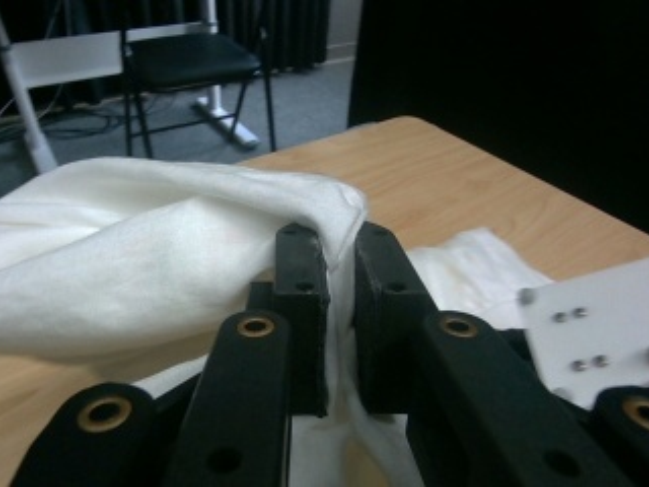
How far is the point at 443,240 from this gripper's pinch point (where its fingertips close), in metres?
0.35

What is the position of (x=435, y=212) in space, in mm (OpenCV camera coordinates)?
(117, -34, 480)

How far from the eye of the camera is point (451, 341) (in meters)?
0.07

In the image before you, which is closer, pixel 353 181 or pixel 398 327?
pixel 398 327

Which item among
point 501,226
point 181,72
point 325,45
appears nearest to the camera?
point 501,226

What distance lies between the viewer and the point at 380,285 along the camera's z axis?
8.0 cm

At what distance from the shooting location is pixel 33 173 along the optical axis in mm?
1542

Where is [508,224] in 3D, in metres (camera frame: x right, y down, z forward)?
(0.192, -0.020, 0.478)

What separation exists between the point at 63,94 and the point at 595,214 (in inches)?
81.92

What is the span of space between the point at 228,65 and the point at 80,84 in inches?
40.50

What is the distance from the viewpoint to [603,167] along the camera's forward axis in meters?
0.89

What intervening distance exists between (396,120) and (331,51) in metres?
2.26

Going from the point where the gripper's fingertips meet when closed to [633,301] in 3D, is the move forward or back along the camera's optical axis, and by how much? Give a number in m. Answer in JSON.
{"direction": "forward", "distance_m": 0.054}

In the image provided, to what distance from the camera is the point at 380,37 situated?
4.346ft

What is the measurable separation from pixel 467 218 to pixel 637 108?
1.869 feet

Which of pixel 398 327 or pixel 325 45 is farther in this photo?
pixel 325 45

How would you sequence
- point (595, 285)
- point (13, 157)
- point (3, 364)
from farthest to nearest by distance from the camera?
point (13, 157)
point (3, 364)
point (595, 285)

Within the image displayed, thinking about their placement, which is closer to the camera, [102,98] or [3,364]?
[3,364]

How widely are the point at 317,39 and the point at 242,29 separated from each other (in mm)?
539

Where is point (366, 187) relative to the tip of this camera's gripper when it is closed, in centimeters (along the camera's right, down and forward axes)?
(4.5, -7.0, 39.3)

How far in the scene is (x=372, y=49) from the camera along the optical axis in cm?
136.8

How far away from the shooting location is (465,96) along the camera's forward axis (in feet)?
3.70

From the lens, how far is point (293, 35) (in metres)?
2.39

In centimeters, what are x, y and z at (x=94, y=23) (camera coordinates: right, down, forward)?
(-95.1, -91.2, 172.9)

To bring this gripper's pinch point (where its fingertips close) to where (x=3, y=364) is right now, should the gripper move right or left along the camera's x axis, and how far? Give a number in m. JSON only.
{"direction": "left", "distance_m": 0.226}

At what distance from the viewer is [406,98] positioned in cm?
130.7

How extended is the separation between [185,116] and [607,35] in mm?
1601
